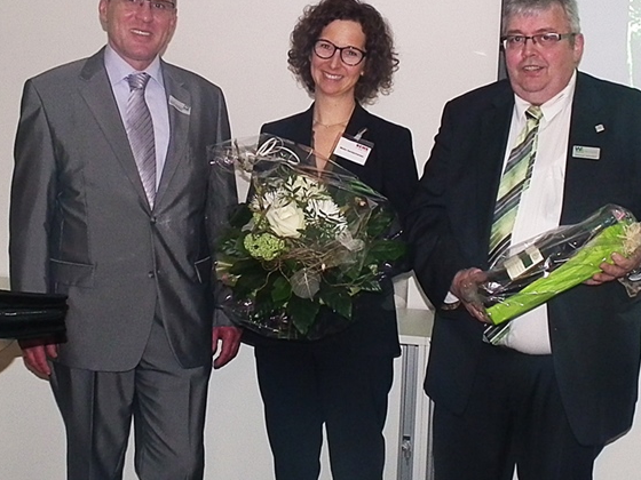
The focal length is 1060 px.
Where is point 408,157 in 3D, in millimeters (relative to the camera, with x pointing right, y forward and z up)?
(257, 3088, 244)

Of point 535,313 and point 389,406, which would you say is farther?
point 389,406

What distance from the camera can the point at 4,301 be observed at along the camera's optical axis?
2.30 m

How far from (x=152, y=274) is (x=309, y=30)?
880mm

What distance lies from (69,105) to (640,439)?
2.00 metres

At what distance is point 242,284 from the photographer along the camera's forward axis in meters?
2.78

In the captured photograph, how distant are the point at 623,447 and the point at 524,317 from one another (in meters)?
0.79

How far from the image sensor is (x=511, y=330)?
2.79 metres

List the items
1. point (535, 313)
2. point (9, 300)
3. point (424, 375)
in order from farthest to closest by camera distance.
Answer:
point (424, 375)
point (535, 313)
point (9, 300)

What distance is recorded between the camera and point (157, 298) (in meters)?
3.08

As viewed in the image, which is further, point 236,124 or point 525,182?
point 236,124

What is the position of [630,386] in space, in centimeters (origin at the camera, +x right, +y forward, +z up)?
(83, 285, -40)

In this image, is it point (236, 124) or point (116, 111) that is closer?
point (116, 111)

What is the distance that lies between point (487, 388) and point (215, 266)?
805mm

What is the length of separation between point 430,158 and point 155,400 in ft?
3.53

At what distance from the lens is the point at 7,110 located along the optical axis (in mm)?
4060

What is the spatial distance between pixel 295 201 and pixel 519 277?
1.95ft

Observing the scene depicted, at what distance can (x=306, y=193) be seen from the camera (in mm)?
2708

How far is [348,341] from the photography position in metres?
2.95

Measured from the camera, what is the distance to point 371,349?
9.76ft

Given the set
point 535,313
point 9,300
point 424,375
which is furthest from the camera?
point 424,375

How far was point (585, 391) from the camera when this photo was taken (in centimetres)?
277

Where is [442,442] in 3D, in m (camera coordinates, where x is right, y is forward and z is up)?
(0.34, 2.96, -0.56)
